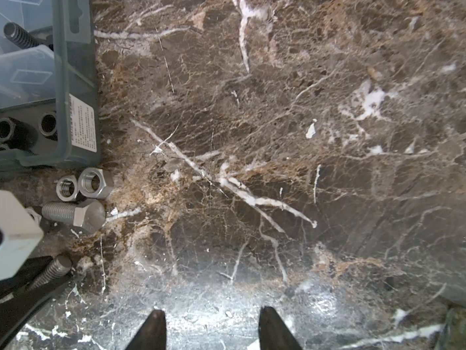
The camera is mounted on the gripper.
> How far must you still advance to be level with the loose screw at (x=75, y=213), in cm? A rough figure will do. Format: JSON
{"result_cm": 9}
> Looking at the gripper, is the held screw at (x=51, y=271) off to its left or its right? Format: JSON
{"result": "left"}
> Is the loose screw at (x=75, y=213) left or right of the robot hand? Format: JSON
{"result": "left"}
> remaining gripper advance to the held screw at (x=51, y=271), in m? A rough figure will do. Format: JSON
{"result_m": 0.08}
